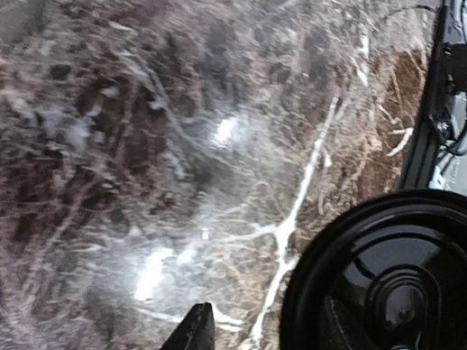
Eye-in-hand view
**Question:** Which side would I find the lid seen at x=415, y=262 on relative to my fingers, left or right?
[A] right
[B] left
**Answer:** [A]

